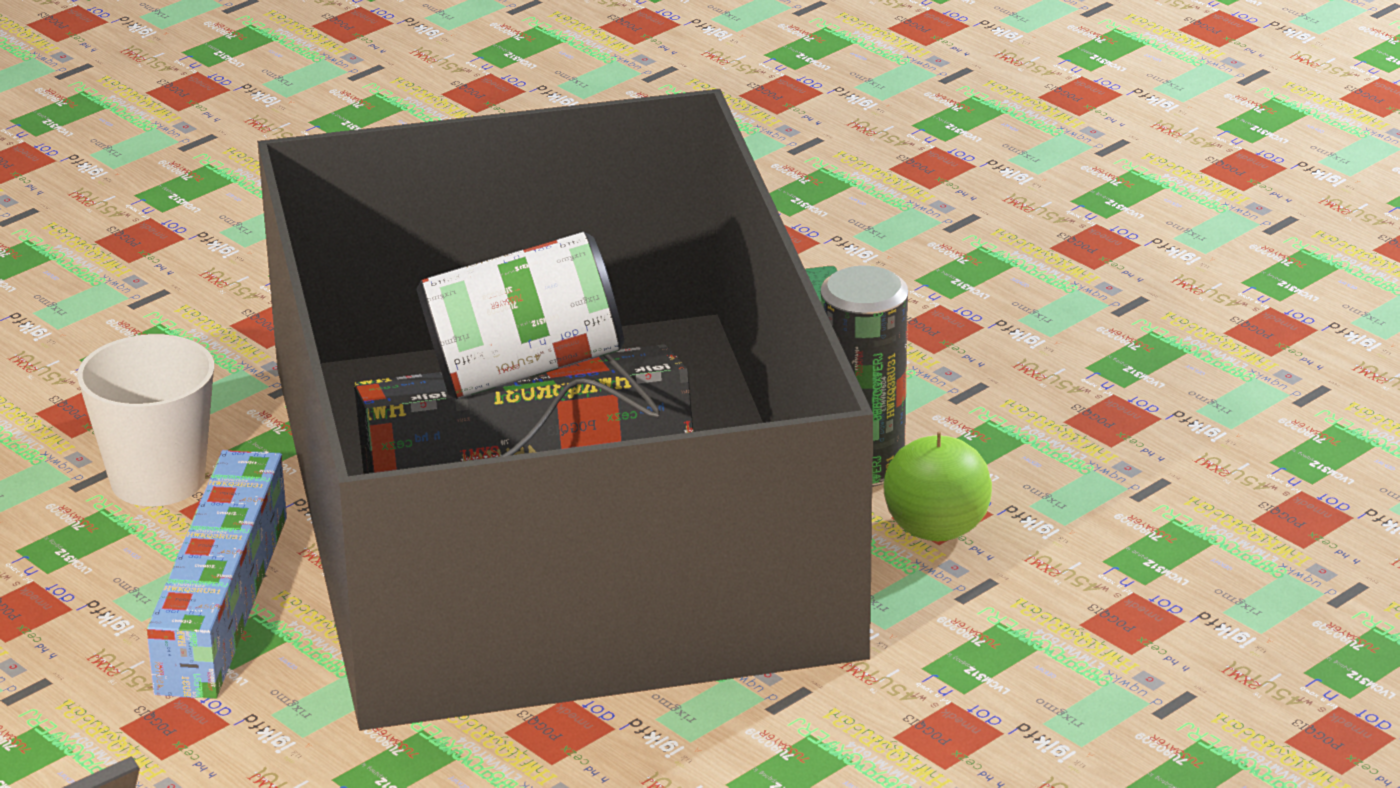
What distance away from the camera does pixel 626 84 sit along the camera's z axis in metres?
2.820

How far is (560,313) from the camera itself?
2.233 metres

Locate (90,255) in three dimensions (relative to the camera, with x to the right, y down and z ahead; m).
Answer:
(-0.421, -0.096, 2.618)

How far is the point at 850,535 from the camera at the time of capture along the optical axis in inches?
85.02

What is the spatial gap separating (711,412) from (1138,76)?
559 millimetres

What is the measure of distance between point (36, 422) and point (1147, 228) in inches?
30.40

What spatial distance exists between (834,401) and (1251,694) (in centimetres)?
29.2

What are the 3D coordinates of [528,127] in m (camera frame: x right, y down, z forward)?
(-0.110, -0.171, 2.429)

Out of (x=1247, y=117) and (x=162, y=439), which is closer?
(x=162, y=439)

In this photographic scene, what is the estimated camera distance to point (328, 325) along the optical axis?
97.43 inches

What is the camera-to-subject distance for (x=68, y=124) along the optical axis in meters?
2.779

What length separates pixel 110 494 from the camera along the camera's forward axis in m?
2.367

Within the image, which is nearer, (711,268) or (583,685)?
(583,685)

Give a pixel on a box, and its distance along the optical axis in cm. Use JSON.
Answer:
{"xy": [217, 575], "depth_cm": 220.7}

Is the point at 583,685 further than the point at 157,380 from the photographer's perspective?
No

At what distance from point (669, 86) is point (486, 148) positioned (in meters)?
0.408

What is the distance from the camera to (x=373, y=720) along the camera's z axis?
215.7cm

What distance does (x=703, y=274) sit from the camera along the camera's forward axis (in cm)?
251.5
